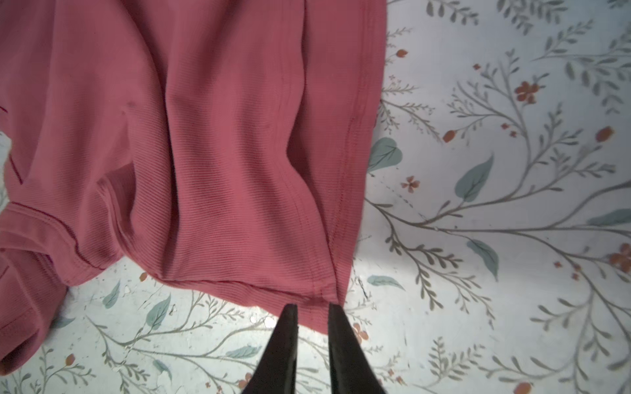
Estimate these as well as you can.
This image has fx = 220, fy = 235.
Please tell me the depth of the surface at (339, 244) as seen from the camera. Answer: About 152 mm.
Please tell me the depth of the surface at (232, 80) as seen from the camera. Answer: About 164 mm.
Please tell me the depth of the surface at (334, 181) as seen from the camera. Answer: About 154 mm.
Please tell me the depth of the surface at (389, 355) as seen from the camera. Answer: About 147 mm.
